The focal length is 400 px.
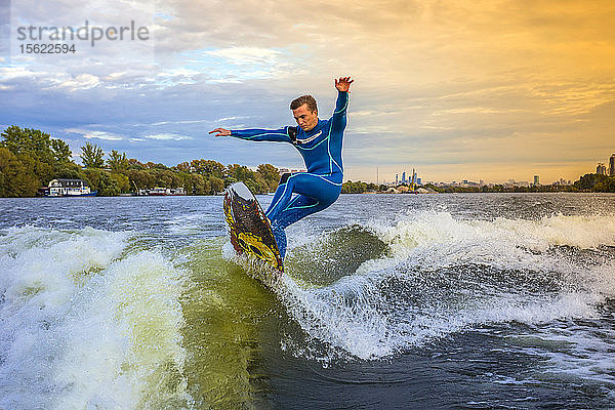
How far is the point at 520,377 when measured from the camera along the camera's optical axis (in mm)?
3600

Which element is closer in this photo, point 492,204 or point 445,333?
point 445,333

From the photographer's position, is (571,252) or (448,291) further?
(571,252)

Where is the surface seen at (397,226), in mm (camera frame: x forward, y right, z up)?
(11172, 2516, -589)

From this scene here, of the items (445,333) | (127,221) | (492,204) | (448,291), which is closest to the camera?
(445,333)

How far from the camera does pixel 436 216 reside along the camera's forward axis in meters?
12.8

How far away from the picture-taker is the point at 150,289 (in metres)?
4.64

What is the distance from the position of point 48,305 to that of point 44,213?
24.0 metres

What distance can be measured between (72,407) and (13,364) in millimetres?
1021

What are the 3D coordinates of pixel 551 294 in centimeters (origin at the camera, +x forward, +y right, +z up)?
(638, 392, -144)

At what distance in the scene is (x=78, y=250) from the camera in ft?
23.2

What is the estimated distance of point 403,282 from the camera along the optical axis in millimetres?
6711

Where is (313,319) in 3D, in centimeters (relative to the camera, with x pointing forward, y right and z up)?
(482, 7, -138)

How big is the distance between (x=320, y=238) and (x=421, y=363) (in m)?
6.83

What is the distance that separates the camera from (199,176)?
250ft

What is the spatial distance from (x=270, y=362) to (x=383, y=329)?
1.53m

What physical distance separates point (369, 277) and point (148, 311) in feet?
12.6

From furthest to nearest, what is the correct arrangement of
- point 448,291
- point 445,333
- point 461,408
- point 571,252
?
1. point 571,252
2. point 448,291
3. point 445,333
4. point 461,408

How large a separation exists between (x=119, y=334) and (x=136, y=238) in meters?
6.90

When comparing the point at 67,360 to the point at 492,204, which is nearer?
the point at 67,360

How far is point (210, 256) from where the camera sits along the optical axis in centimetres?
726

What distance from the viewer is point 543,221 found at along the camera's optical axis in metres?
14.9

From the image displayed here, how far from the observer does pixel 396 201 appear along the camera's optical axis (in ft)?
198
